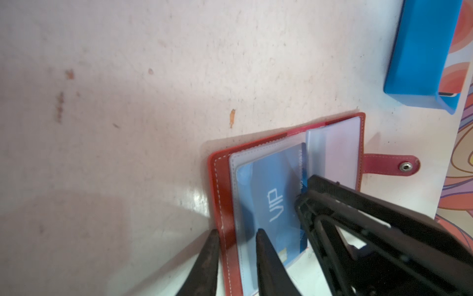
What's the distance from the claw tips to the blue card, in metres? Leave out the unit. 0.039
